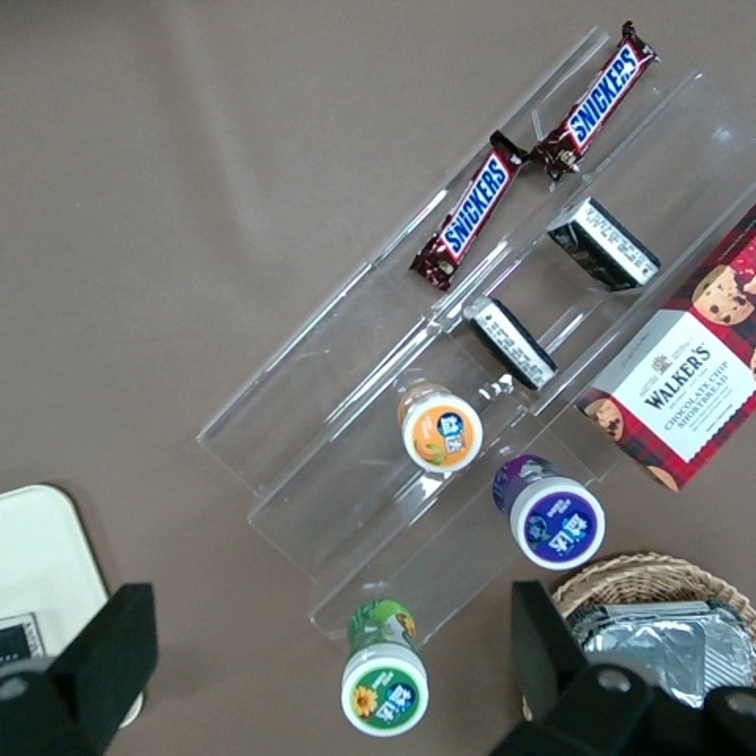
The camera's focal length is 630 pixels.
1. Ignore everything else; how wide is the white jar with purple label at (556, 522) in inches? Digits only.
2.0
